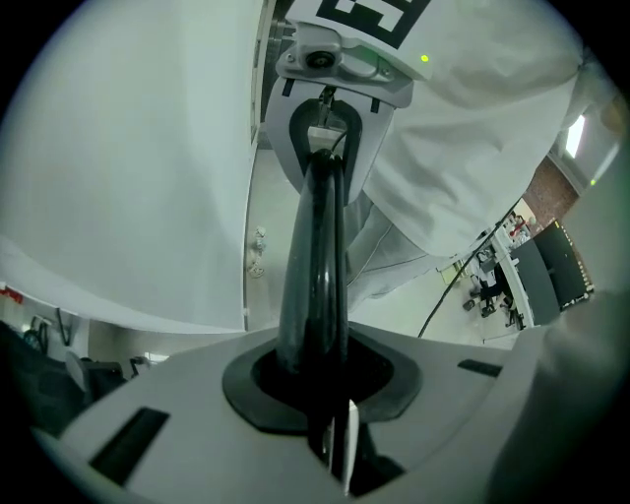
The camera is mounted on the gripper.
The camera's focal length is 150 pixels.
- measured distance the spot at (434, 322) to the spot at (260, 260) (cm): 167.2
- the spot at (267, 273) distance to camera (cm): 103.4
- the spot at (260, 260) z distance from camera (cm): 106.8
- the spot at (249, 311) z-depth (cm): 87.0
